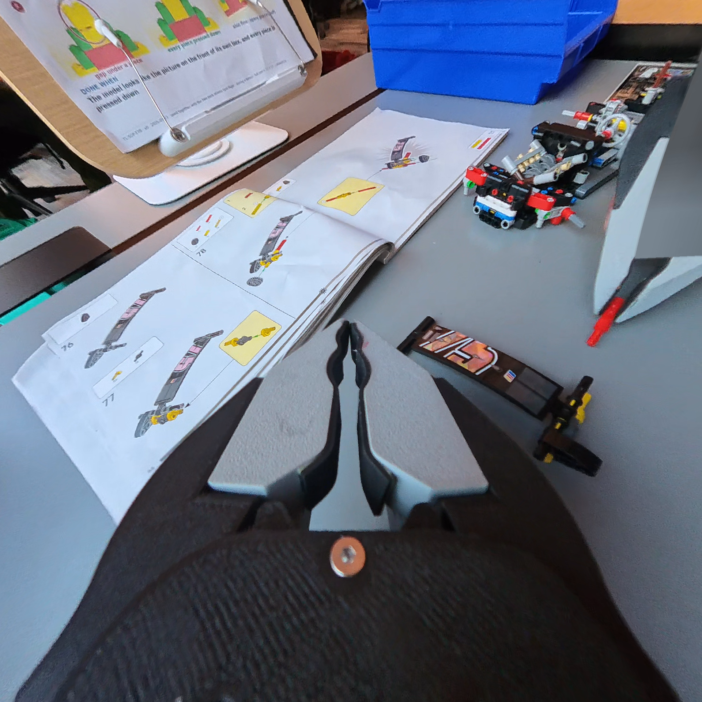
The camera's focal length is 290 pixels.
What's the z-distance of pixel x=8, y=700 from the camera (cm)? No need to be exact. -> Around 13 cm
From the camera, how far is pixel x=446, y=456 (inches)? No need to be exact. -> Around 3 in
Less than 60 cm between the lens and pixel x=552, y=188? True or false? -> True
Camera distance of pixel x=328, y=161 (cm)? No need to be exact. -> Around 37 cm
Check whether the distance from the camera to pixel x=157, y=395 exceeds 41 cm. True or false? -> False
